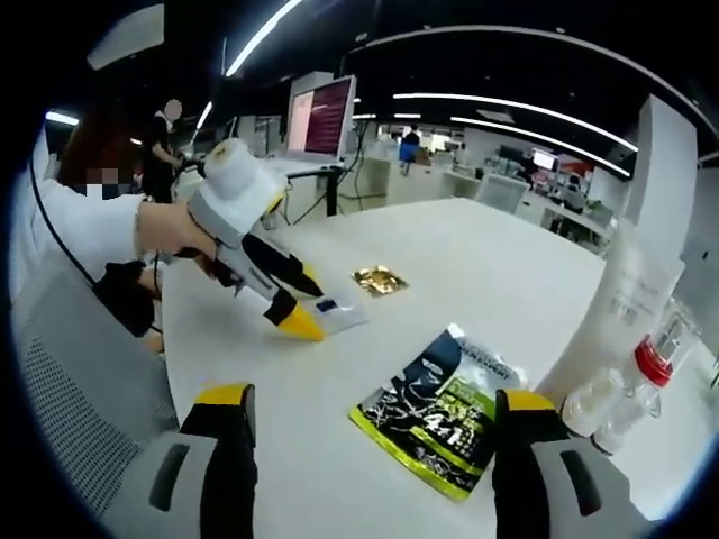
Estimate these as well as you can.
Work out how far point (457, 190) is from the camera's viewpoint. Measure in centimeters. It's about 253.8 cm away.
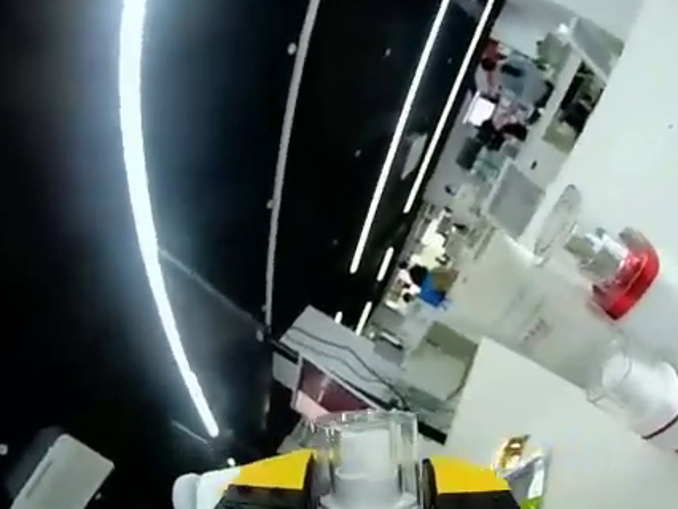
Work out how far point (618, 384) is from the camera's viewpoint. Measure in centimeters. It's about 8.9 cm away.
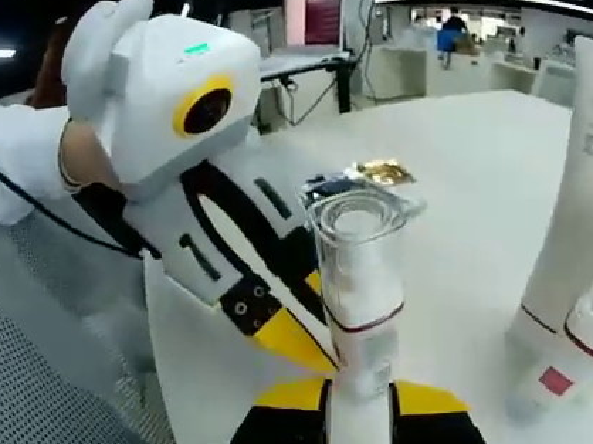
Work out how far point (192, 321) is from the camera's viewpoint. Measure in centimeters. It's about 22.9 cm away.
